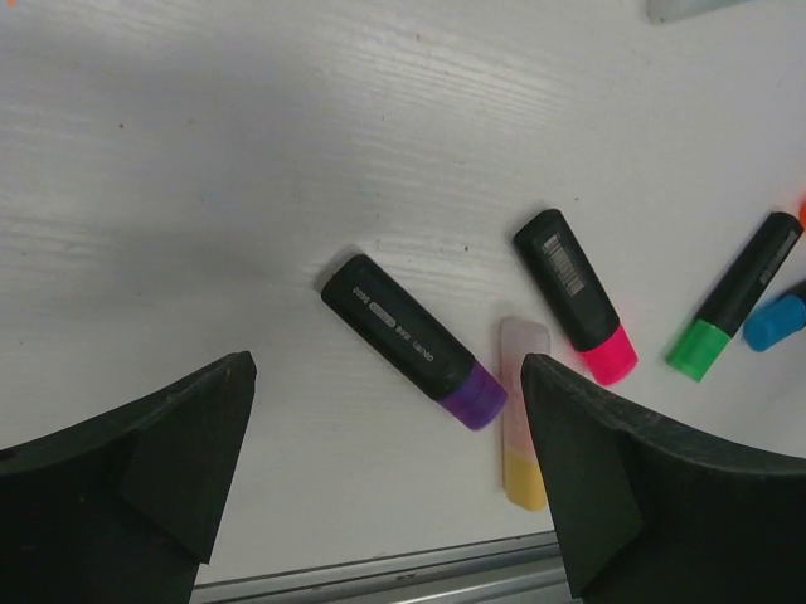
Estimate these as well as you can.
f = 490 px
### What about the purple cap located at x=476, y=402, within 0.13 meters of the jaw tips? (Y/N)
Y.

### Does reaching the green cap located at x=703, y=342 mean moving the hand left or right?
The answer is right.

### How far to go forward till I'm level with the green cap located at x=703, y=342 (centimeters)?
That'd be 7.8 centimeters.

